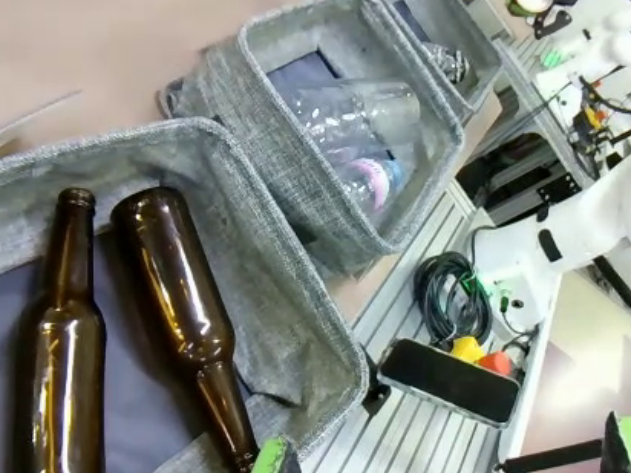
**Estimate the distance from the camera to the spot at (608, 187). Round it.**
Around 0.77 metres.

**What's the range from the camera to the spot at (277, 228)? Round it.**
Around 0.38 metres.

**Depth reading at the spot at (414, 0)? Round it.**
Around 0.88 metres.

